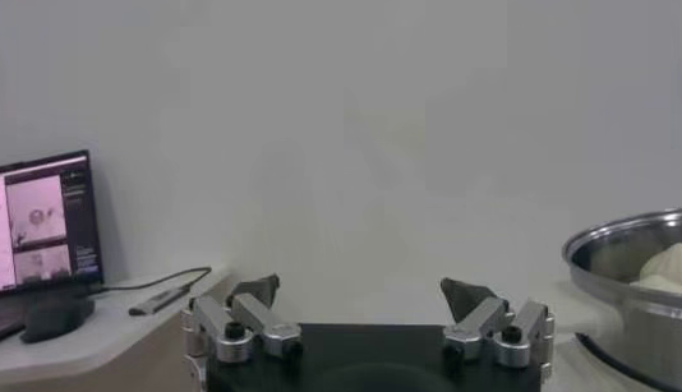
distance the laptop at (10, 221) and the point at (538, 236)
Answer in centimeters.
95.6
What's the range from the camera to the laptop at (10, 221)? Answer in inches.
31.4
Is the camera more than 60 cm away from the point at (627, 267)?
No.
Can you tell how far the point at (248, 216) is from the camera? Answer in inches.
29.8
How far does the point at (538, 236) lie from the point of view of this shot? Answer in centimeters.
68.5
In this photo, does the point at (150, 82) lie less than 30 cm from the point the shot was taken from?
No.
